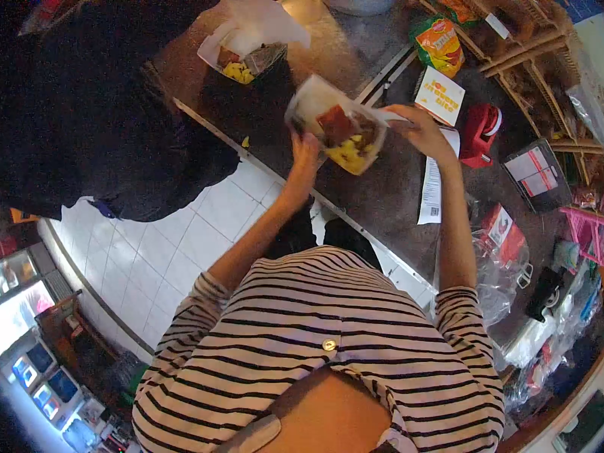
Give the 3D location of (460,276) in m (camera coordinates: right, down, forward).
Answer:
(0.249, 0.080, 0.301)

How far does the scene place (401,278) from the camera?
527mm

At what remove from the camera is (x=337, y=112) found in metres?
0.416

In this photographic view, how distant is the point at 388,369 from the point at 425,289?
17.57 inches

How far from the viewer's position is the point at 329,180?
48.2 centimetres

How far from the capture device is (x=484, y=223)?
16.99 inches

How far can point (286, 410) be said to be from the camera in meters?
0.134

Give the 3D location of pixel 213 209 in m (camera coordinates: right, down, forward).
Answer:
(-0.533, -0.104, 1.334)

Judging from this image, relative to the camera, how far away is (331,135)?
0.425m

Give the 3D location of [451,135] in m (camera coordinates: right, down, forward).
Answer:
(0.332, -0.206, 0.414)

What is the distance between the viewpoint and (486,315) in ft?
1.408

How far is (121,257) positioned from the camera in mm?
1401

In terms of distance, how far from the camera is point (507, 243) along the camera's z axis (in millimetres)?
426
